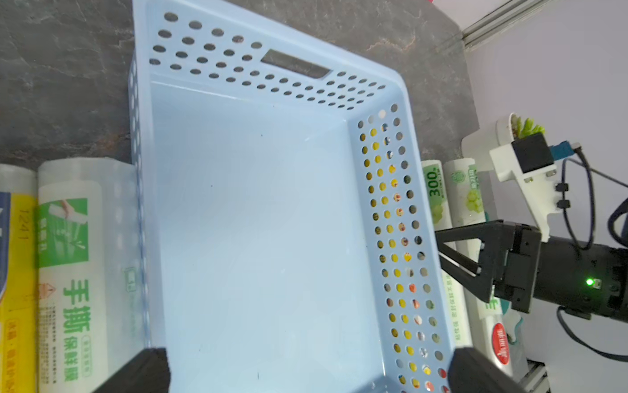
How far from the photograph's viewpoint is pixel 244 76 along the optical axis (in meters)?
0.250

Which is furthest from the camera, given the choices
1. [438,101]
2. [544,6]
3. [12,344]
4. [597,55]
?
[544,6]

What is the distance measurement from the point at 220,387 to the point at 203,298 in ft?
0.207

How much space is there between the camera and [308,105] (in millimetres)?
321

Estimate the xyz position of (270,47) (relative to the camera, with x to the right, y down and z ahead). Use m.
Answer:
(-0.034, -0.106, 0.225)

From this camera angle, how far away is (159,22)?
0.181 m

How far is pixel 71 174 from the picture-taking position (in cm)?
15.1

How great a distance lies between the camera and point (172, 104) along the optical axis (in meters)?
0.236

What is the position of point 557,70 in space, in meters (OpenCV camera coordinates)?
(0.516, -0.252, 0.657)

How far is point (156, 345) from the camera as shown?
0.442ft

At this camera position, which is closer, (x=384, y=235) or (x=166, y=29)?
(x=166, y=29)

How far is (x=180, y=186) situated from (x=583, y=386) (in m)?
0.804

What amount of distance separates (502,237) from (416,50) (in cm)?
39.4

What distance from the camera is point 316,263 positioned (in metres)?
0.303

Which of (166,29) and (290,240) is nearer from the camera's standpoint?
(166,29)

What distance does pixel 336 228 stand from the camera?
330mm

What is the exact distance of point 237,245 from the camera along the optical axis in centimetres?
25.0

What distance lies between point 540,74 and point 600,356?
0.541 metres

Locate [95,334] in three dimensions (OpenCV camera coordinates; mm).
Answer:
(-109, 64, 145)

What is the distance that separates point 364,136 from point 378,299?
177 mm

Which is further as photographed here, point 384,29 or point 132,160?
point 384,29

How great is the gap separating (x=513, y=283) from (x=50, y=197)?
1.091 ft

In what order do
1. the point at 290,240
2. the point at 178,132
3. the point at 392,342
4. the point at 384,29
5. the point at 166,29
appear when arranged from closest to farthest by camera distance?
the point at 166,29
the point at 178,132
the point at 290,240
the point at 392,342
the point at 384,29
